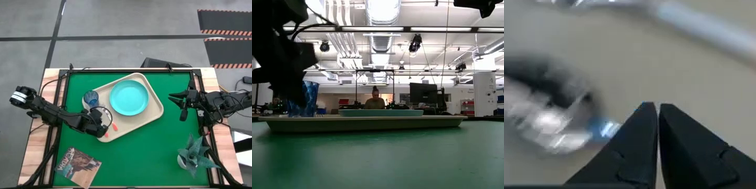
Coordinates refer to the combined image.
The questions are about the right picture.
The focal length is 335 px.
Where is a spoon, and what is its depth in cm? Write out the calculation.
Pixel: (535, 99)
Edge pixels: (520, 135), (571, 72)
Size in the image = √((571 − 520)² + (135 − 72)²) = 81 px
Actual size ≈ 3.3 cm
Distance = focal length × actual size ÷ size in the image = 335 × 3.3 ÷ 81 = 13.6 cm
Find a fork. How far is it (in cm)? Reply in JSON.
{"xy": [709, 33], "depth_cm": 15.5}
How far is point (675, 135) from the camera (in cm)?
8.1
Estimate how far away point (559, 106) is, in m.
0.137
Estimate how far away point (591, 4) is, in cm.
15.7
